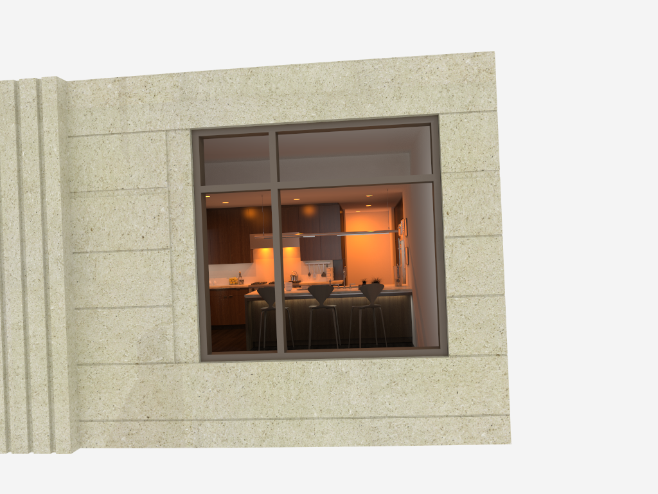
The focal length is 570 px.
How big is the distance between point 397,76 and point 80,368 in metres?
4.06

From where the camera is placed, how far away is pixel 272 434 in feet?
17.3

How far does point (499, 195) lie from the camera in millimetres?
5105

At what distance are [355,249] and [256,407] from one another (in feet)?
35.7

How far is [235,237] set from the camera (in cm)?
1231

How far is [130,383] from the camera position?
213 inches

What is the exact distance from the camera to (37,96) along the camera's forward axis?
5361 mm

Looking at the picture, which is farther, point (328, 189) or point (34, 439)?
point (328, 189)

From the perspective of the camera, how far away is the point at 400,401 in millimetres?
5161

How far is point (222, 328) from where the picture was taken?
12085mm

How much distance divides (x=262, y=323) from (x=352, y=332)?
151cm

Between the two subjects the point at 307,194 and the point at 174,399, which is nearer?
the point at 174,399

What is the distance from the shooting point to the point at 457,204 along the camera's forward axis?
513 cm

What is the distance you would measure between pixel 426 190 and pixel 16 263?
4273 mm

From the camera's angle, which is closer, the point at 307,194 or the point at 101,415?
the point at 101,415

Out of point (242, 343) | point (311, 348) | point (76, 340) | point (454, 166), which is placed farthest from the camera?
point (242, 343)

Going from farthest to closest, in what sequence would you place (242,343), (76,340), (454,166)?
(242,343), (76,340), (454,166)

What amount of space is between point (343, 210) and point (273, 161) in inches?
358

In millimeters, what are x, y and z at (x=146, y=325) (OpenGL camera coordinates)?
(-1728, -738, -5385)

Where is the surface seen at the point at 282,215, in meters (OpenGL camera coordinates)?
(-1.00, 0.67, -12.25)

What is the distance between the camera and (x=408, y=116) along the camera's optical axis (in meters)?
5.21

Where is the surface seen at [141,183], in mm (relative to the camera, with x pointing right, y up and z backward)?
(-1771, 598, -5388)

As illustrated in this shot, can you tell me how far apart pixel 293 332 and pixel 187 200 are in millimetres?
4625
